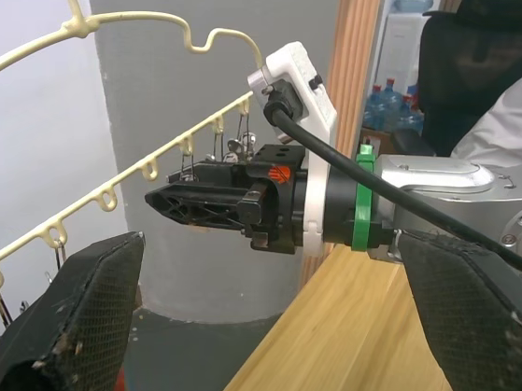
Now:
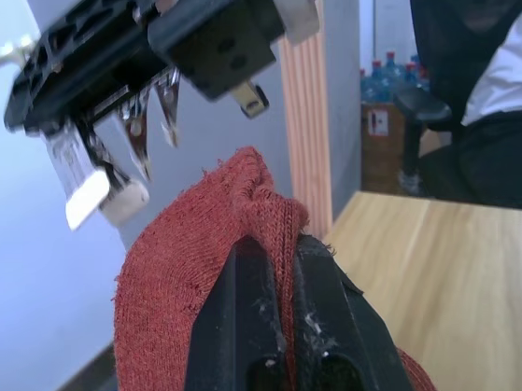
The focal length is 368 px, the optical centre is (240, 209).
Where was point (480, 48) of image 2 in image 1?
[471, 106]
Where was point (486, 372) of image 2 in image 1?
[432, 379]
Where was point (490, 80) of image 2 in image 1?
[474, 137]
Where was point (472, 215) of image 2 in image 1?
hidden
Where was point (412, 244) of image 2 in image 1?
[392, 275]
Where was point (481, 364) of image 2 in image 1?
[430, 373]
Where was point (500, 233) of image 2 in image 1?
hidden
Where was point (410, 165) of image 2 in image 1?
hidden
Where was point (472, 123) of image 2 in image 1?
hidden
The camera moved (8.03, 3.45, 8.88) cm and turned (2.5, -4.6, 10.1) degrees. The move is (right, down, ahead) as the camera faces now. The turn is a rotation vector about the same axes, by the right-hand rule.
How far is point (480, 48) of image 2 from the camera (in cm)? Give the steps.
Match in image 1: (471, 106)
Lens distortion: small
With the camera's turn undone = (471, 106) rotated by (-2.5, 4.6, -10.1) degrees = (489, 75)
Disparity in y = 75 − 48 = 27 px
Pixels from centre = 75 − 209 = -134 px
Depth = (focal length × move down − pixels from centre × move ahead) ÷ disparity = (368 × 3.45 − (-134) × 8.88) ÷ 27 = (1269.6 − (-1189.92)) ÷ 27 = 2459.52 ÷ 27 = 91.1 cm
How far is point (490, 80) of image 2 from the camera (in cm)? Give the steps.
Match in image 1: (474, 137)
Lens distortion: too large to triangulate
Depth by eye ≈ 84.2 cm
